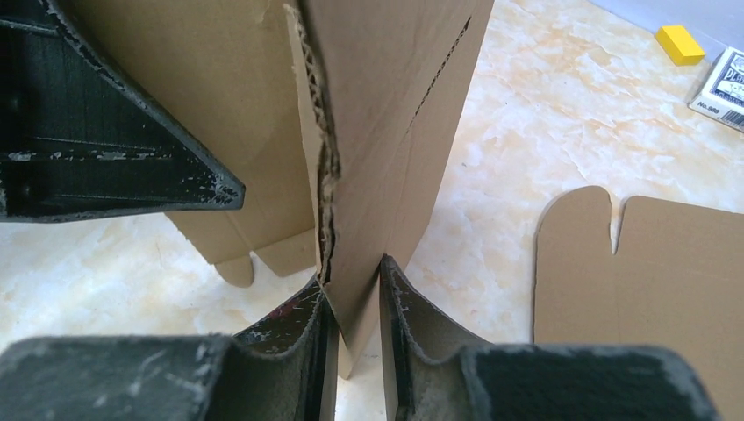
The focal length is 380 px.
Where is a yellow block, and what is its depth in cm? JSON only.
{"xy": [677, 43], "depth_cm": 40.0}
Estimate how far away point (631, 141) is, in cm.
34.8
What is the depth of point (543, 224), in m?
0.300
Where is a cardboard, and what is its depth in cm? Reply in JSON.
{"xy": [654, 294], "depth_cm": 27.4}
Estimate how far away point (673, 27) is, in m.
0.414
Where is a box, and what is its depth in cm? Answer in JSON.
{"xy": [717, 101], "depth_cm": 35.3}
